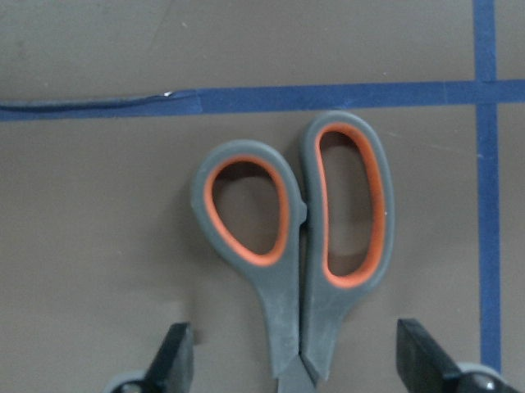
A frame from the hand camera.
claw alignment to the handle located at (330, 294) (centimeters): right 1.4 / up 2.1
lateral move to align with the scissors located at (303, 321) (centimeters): right 0.4
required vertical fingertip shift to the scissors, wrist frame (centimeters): up 1.0
